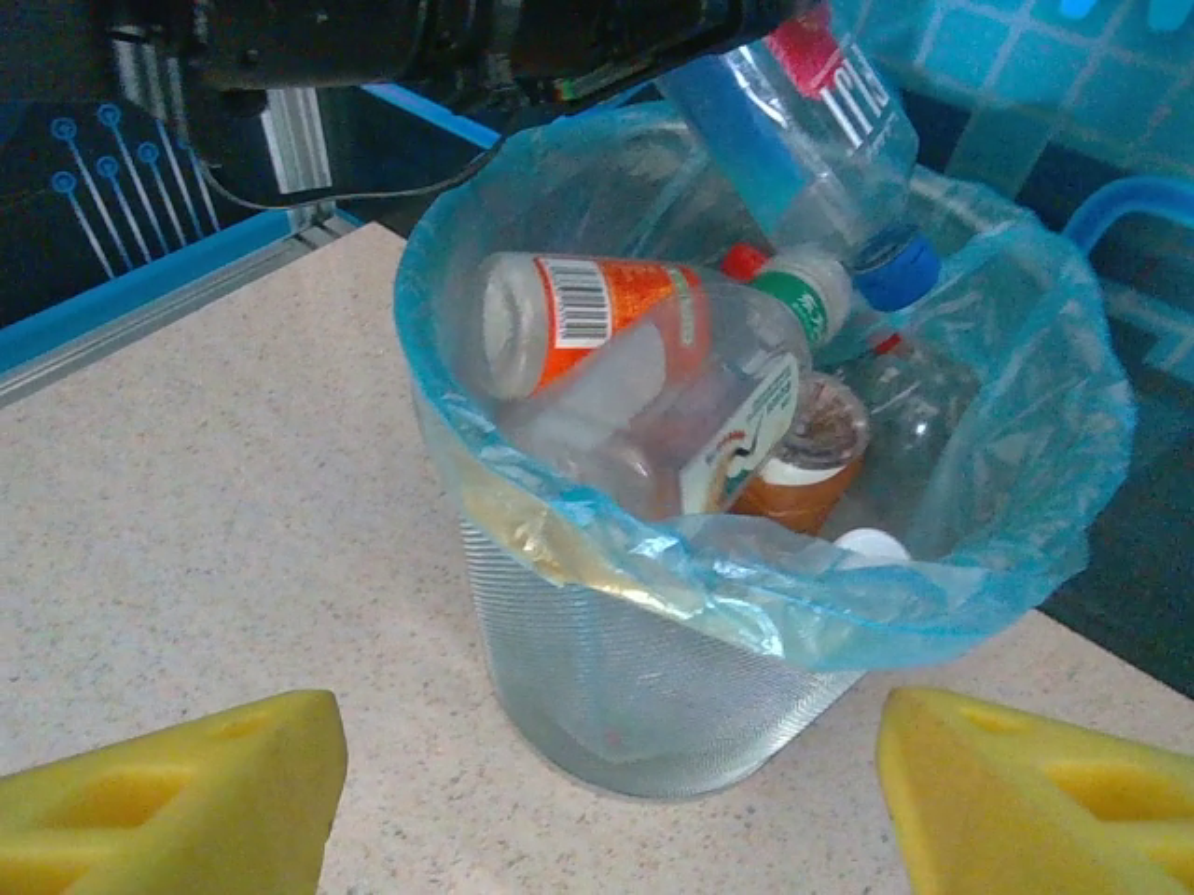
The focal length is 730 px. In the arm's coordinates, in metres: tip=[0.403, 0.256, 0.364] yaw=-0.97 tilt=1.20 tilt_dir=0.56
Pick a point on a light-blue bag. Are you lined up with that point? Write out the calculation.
Light-blue bag: pixel (610, 181)
Spot straight below the gripper: below the image
Gap right in the image ~ 0.010 m
Gap up in the image ~ 0.282 m
Image right, in the arm's axes = (cos(yaw), sin(yaw)) = (cos(-0.97), sin(-0.97)) = (0.565, -0.825)
Image up, in the arm's axes = (-sin(yaw), cos(yaw)) = (0.825, 0.565)
Move = gap right * image right + gap up * image up = 0.010 * (0.565, -0.825) + 0.282 * (0.825, 0.565) = (0.238, 0.151) m
Target = tip + move = (0.403, 0.256) + (0.238, 0.151) = (0.641, 0.407) m
Length of the move = sqrt(0.238**2 + 0.151**2) = 0.282 m
Lined up (within 0.02 m)? 0.282 >= 0.02, so no
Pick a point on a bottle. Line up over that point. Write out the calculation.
Bottle: pixel (793, 112)
Spot straight below the gripper: below the image
Gap right in the image ~ 0.068 m
Gap up in the image ~ 0.228 m
Image right, in the arm's axes = (cos(yaw), sin(yaw)) = (cos(-0.97), sin(-0.97)) = (0.565, -0.825)
Image up, in the arm's axes = (-sin(yaw), cos(yaw)) = (0.825, 0.565)
Move = gap right * image right + gap up * image up = 0.068 * (0.565, -0.825) + 0.228 * (0.825, 0.565) = (0.227, 0.073) m
Target = tip + move = (0.403, 0.256) + (0.227, 0.073) = (0.630, 0.329) m
Length of the move = sqrt(0.227**2 + 0.073**2) = 0.238 m
Lined up already (within 0.02 m)? 0.238 >= 0.02, so no
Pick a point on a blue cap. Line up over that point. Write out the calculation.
Blue cap: pixel (902, 280)
Spot straight below the gripper: below the image
Gap right in the image ~ 0.123 m
Gap up in the image ~ 0.208 m
Image right, in the arm's axes = (cos(yaw), sin(yaw)) = (cos(-0.97), sin(-0.97)) = (0.565, -0.825)
Image up, in the arm's axes = (-sin(yaw), cos(yaw)) = (0.825, 0.565)
Move = gap right * image right + gap up * image up = 0.123 * (0.565, -0.825) + 0.208 * (0.825, 0.565) = (0.241, 0.016) m
Target = tip + move = (0.403, 0.256) + (0.241, 0.016) = (0.644, 0.272) m
Length of the move = sqrt(0.241**2 + 0.016**2) = 0.242 m
Lined up already (within 0.02 m)? 0.242 >= 0.02, so no
